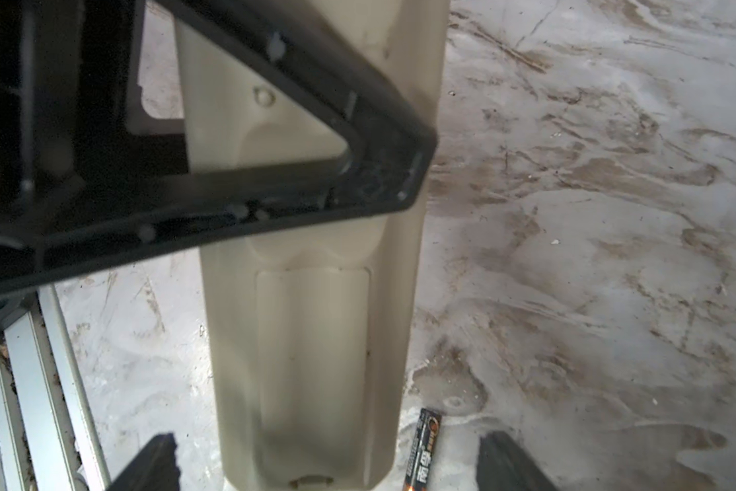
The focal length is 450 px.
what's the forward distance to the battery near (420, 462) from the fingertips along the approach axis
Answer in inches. 2.7 in.
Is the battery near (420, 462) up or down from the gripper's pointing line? Down.
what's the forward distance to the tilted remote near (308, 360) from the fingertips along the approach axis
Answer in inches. 0.5 in.
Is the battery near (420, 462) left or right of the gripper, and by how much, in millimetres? Right 44 mm.
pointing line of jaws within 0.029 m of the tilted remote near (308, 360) Yes.
